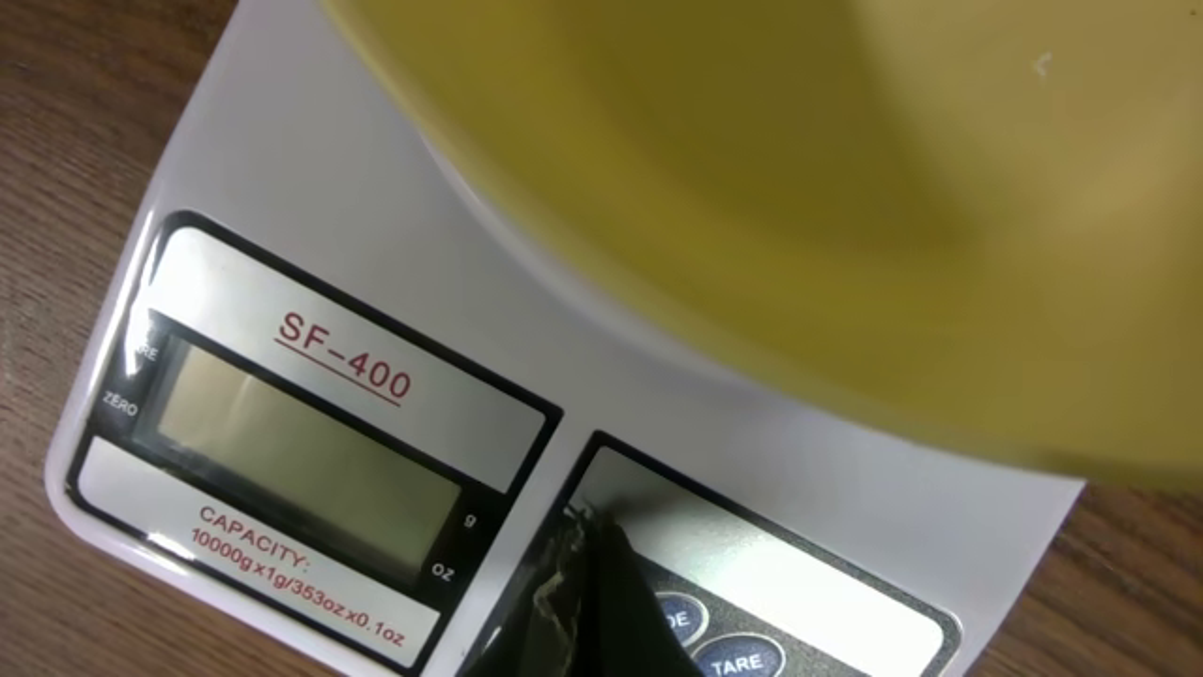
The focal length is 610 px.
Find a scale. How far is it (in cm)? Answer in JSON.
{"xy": [352, 410], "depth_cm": 9.7}
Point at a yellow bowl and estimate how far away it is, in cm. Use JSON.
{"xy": [874, 185], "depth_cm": 9.6}
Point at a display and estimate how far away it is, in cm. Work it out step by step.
Location: (232, 429)
Endpoints: (157, 390), (434, 538)
Span in pixels = √((434 − 157)² + (538 − 390)²) = 314 px
Real span ≈ 5.1 cm
Depth = focal length × real span ÷ span in pixels = 610 × 5.1 ÷ 314 = 9.9 cm
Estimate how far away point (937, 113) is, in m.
0.095
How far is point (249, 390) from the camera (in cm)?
9.8
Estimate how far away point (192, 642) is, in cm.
12.0
